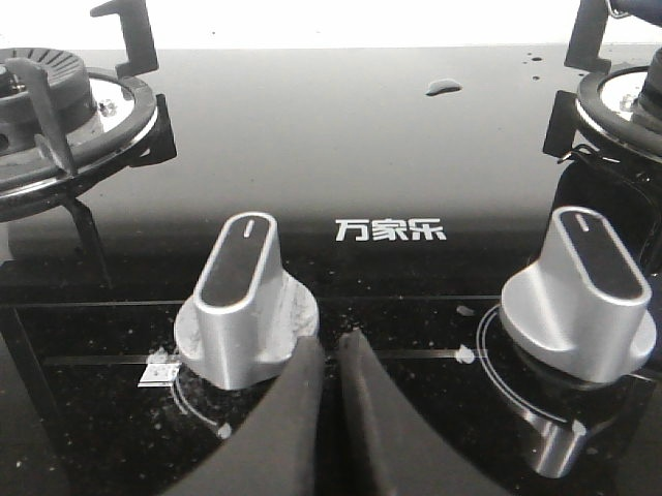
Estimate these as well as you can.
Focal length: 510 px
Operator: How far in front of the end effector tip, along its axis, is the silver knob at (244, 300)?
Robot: 0.6 in
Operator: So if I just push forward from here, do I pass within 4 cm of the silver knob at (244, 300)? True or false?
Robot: true
